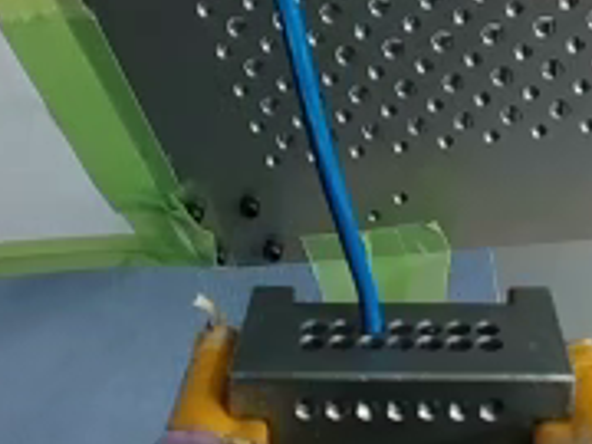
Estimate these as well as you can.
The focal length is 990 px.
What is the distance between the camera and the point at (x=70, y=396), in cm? Approx. 66.9 centimetres.
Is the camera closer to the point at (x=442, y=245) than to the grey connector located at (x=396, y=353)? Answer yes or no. No.
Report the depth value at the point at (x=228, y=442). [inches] Approx. 4.5 inches.
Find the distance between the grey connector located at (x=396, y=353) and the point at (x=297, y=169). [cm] Approx. 32.9 centimetres.
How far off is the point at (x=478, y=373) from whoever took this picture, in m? Approx. 0.116 metres.
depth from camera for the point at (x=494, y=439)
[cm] Approx. 11.8 centimetres.
